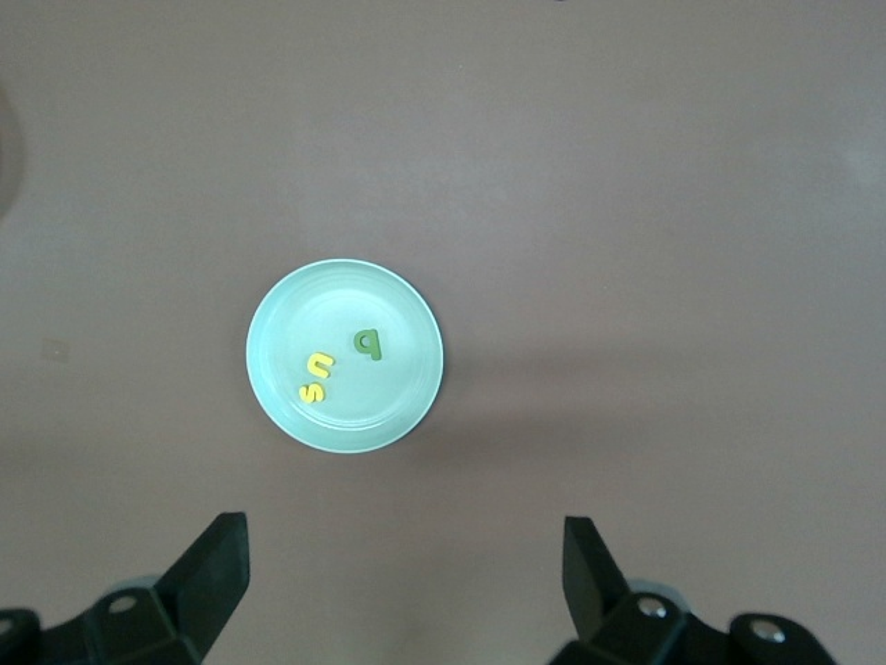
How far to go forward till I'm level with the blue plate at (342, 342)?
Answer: 395 mm
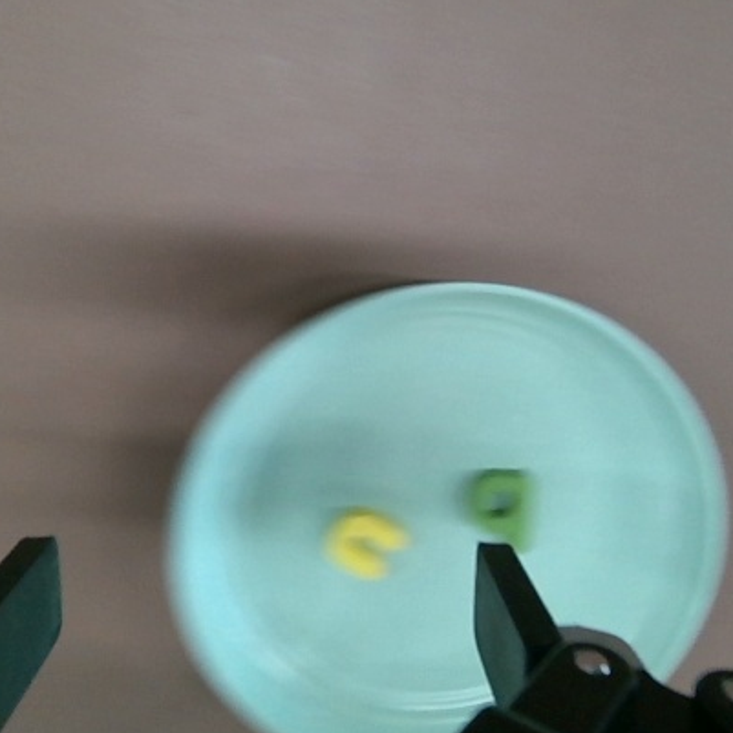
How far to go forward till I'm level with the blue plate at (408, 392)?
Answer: 100 mm
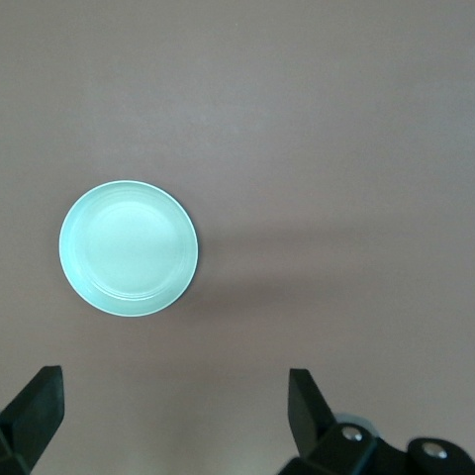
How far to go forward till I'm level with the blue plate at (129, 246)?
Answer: 403 mm
